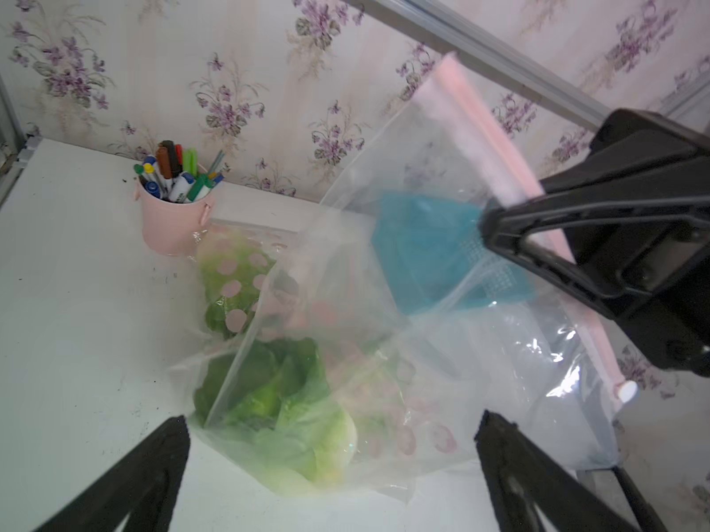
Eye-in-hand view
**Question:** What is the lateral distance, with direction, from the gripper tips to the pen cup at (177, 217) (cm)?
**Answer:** left by 21.0 centimeters

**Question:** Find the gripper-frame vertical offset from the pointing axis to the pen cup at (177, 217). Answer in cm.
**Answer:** down by 4.1 centimeters

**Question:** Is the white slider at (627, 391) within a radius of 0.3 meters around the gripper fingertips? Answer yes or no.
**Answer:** yes

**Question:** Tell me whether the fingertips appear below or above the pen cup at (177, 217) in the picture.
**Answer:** below

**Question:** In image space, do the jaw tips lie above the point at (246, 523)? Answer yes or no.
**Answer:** yes

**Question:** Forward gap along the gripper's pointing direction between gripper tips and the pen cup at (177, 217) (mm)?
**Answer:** 318 millimeters

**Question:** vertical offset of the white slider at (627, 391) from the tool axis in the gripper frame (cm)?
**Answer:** down by 4.5 centimeters

